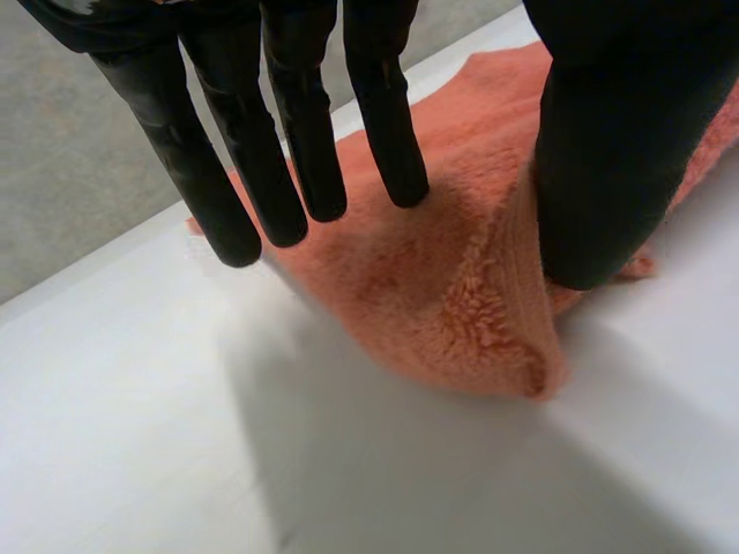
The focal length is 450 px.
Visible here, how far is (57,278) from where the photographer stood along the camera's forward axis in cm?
57.8

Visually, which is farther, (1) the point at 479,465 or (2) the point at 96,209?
(2) the point at 96,209

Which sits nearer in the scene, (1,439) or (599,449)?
(599,449)

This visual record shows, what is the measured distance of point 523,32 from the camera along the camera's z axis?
0.629 meters

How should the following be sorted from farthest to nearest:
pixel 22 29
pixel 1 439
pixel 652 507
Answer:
pixel 22 29 → pixel 1 439 → pixel 652 507

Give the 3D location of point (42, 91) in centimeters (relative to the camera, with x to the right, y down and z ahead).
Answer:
(-38.8, -22.4, 53.0)

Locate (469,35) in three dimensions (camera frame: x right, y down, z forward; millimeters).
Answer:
(157, -391, 716)

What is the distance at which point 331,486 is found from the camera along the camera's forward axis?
23.8 centimetres

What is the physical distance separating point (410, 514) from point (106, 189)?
1.873 ft

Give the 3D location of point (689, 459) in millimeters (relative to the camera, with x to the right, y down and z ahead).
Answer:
(133, 75, 187)

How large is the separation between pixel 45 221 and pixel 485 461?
61.0 cm

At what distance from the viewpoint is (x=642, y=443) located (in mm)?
198

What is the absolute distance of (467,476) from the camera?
21.6 centimetres

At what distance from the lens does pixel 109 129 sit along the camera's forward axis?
0.569 metres

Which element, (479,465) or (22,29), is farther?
(22,29)

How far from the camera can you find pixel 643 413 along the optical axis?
0.207 metres

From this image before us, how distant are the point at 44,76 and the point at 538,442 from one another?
0.642 meters

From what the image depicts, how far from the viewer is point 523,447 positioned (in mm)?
216

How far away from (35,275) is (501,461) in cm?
62.7

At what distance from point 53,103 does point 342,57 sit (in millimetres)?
378

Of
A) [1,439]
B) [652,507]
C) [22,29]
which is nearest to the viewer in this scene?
[652,507]

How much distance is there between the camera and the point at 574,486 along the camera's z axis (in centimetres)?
19.6

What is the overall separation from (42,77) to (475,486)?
63.2cm
